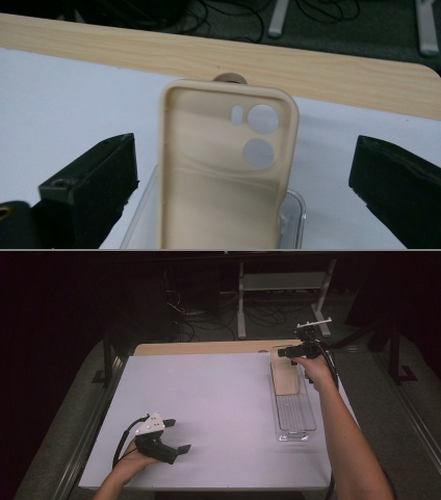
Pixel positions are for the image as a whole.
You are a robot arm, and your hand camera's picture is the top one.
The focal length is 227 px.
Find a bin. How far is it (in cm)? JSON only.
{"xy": [294, 214], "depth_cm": 19.6}
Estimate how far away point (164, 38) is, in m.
0.326
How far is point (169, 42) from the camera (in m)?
0.320
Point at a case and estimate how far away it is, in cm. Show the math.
Position in the image: (224, 171)
Edge pixels: (160, 164), (290, 167)
Size in pixels = √((290 - 160)² + (167 - 164)²) = 130 px
Real size ≈ 8.1 cm
Distance from the camera = focal length × real size / size in pixels = 227 × 8.1 / 130 = 14.1 cm
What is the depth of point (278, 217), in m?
0.140
